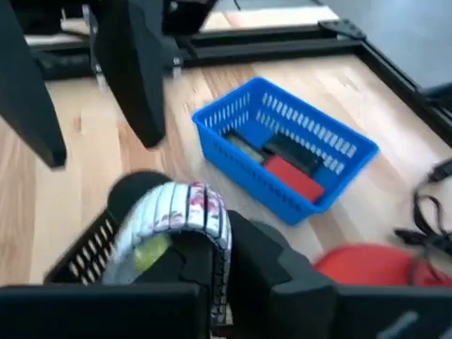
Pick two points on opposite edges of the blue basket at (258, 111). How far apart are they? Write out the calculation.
Physical size ≈ 11.8 cm
Edge pixels: (243, 188), (308, 104)
Apparent size = √((308 - 243)² + (188 - 104)²) = 106 px
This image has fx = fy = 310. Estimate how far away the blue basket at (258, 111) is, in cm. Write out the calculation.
Depth = focal length · physical size / apparent size = 310 · 11.8 / 106 = 34.5 cm
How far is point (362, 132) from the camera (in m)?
0.391
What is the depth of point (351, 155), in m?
0.314
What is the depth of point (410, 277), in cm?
22.5
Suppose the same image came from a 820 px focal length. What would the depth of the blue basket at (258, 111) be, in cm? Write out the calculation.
Depth = focal length · physical size / apparent size = 820 · 11.8 / 106 = 91.3 cm
